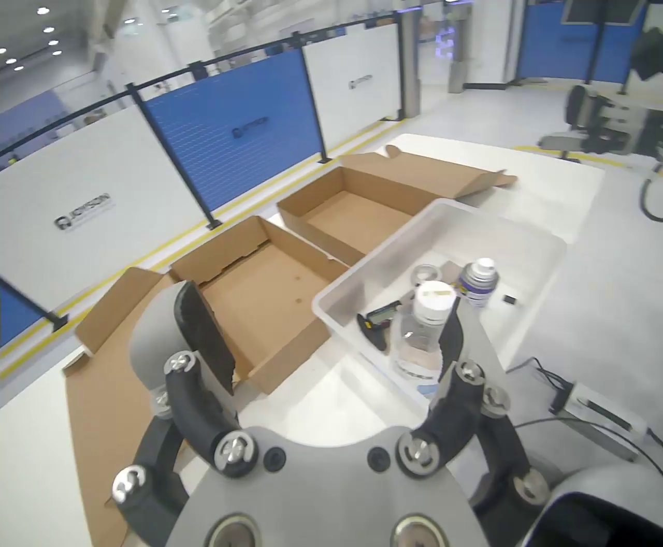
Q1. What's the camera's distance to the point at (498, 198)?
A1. 21.2 inches

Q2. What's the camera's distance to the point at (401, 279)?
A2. 17.2 inches

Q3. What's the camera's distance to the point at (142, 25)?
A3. 72.1 inches

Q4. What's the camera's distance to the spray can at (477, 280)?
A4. 11.5 inches

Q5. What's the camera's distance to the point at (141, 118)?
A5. 66.9 inches

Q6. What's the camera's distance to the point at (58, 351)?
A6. 66.0 inches

